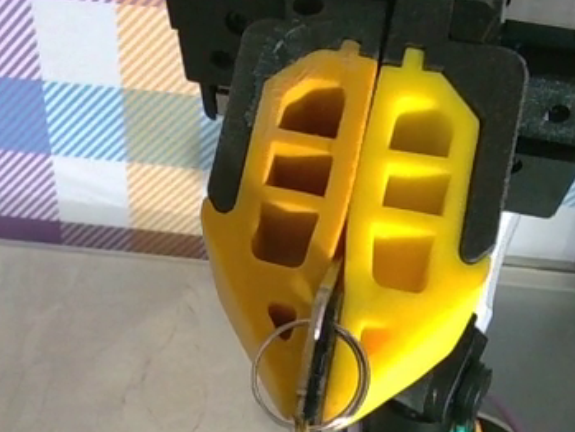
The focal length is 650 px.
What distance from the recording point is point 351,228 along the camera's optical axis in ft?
0.363

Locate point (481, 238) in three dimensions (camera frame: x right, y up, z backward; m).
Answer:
(0.033, -0.004, -0.109)

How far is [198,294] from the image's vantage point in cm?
67.5

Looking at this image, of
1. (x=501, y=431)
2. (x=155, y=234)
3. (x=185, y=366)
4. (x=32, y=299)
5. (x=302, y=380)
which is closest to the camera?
(x=302, y=380)

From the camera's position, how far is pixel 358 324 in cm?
10.6

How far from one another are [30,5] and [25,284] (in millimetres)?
287

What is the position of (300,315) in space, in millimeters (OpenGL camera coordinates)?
(2, -17, -108)

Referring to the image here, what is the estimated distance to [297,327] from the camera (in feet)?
0.352

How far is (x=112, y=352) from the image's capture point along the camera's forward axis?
0.589 meters

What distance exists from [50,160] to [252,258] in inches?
28.21

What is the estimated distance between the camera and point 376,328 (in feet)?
0.350

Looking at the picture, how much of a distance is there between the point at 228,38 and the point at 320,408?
0.290 feet

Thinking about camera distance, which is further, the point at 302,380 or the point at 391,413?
the point at 391,413

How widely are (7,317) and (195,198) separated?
254 millimetres

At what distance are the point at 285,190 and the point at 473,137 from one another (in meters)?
0.034

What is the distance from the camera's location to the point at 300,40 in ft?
0.400

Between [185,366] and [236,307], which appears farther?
[185,366]

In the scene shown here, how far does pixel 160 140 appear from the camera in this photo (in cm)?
74.7

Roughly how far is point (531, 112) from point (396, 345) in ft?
0.245

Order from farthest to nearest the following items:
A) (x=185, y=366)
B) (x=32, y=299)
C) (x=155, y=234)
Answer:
(x=155, y=234)
(x=32, y=299)
(x=185, y=366)

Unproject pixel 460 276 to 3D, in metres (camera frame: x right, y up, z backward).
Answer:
(0.029, -0.010, -0.108)

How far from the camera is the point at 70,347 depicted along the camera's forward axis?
592 millimetres

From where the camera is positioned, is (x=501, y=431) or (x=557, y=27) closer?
(x=557, y=27)
